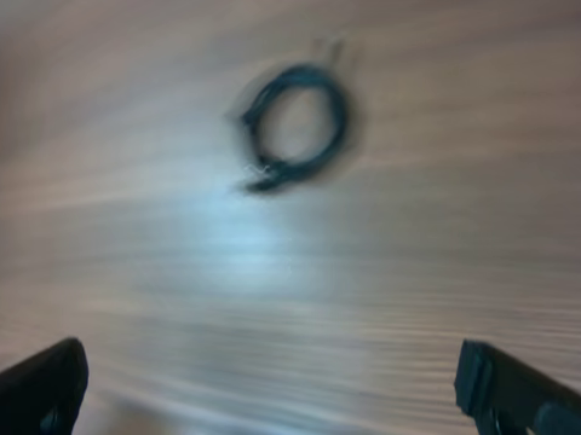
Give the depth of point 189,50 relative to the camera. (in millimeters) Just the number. 514
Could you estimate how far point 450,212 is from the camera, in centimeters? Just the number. 33.9
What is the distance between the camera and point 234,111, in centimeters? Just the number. 46.4
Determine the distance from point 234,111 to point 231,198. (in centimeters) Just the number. 10.6
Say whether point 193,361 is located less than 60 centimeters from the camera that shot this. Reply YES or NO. YES
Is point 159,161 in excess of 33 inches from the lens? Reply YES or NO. NO
